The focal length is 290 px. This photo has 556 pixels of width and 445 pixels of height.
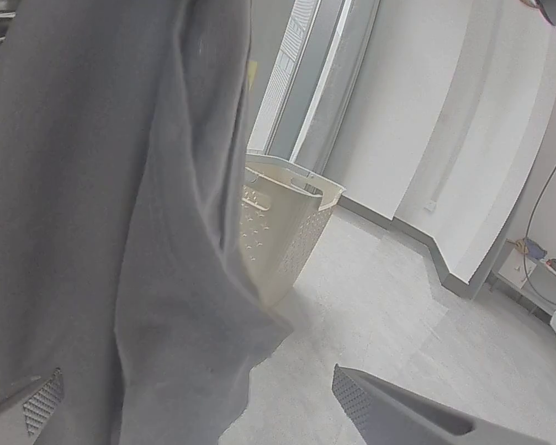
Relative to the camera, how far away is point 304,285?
994 mm

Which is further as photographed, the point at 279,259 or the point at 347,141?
the point at 347,141

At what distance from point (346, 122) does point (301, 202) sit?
1856 millimetres

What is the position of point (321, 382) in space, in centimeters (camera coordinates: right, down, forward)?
(11.4, 36.0, 61.9)

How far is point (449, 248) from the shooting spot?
2.044m

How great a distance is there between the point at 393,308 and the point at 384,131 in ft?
4.852

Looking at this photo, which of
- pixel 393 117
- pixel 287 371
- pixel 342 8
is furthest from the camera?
pixel 393 117

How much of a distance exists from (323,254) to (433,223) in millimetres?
1613

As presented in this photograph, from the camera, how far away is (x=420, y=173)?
2.357 metres

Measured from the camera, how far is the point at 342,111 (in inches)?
81.42

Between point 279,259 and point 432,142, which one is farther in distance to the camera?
point 432,142

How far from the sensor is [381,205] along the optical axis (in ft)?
7.684

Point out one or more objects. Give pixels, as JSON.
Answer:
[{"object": "garment", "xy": [125, 248]}]

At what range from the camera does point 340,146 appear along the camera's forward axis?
2278 mm

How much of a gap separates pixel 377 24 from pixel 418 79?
497 mm

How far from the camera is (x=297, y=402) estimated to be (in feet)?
1.776

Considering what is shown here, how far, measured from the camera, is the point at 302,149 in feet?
6.883

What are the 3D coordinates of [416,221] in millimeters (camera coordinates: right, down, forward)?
(1208, -15, 2500)
